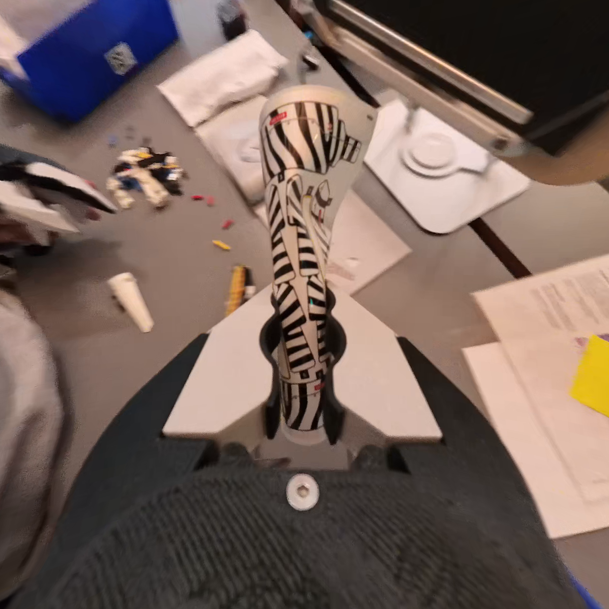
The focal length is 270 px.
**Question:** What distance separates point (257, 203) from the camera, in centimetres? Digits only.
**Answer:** 38.3

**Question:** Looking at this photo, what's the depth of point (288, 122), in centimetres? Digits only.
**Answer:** 10.6

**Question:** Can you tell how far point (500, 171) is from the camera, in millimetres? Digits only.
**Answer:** 367

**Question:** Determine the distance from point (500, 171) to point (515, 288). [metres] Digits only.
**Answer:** 0.169

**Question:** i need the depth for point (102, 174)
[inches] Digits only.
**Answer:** 16.8

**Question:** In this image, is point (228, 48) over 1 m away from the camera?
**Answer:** no

